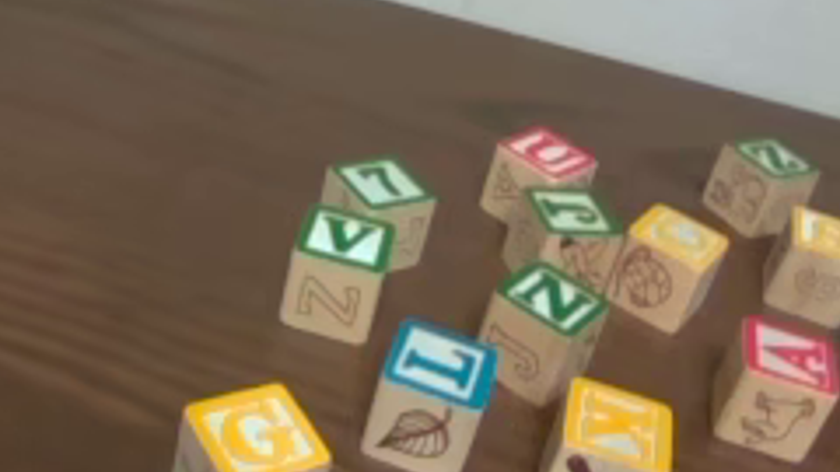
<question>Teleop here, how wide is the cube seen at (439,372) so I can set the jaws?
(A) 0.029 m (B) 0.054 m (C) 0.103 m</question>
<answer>(A) 0.029 m</answer>
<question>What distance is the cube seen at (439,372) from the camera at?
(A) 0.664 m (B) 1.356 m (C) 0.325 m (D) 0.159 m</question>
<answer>(C) 0.325 m</answer>
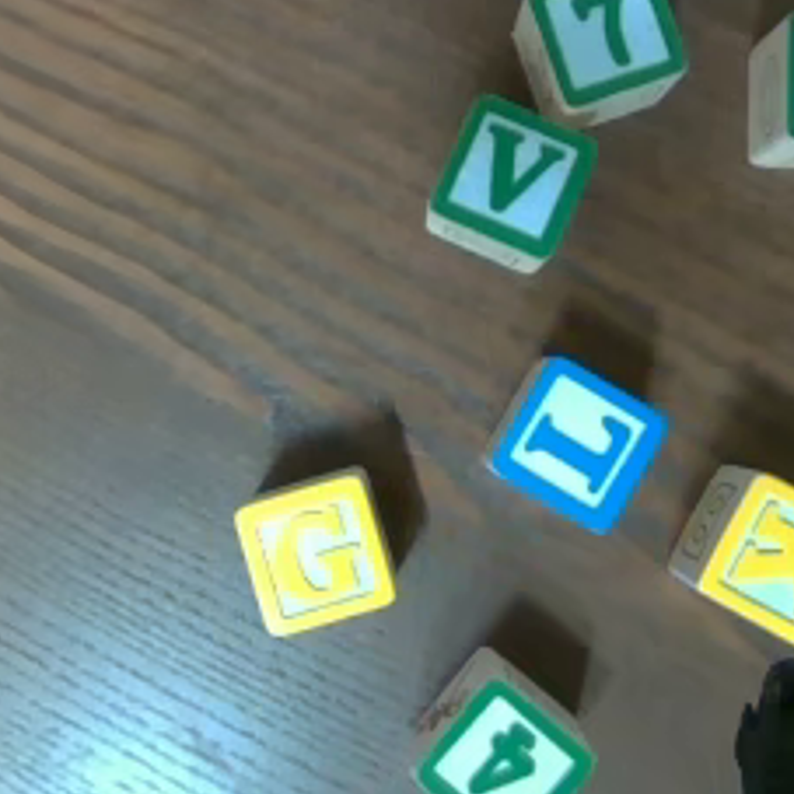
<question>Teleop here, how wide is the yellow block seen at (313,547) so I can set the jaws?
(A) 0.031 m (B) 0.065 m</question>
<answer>(A) 0.031 m</answer>
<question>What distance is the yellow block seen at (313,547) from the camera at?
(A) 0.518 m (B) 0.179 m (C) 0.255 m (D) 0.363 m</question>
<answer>(C) 0.255 m</answer>
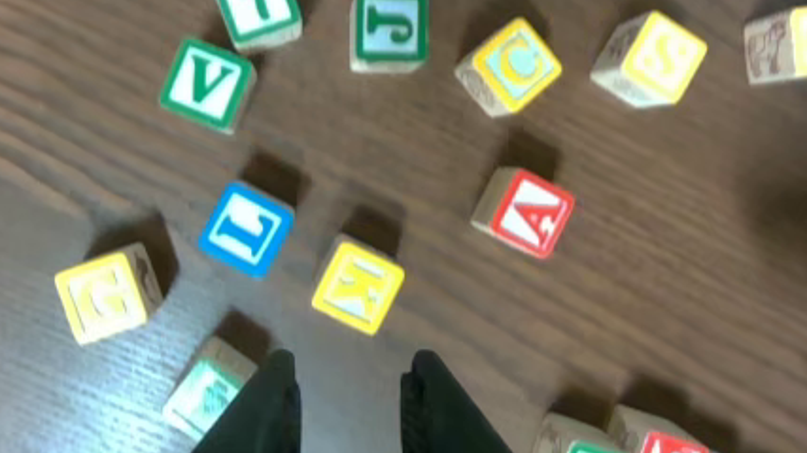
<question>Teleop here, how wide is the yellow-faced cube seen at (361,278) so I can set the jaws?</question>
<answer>0.031 m</answer>
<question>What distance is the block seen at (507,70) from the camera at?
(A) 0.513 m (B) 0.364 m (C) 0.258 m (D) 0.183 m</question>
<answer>(C) 0.258 m</answer>
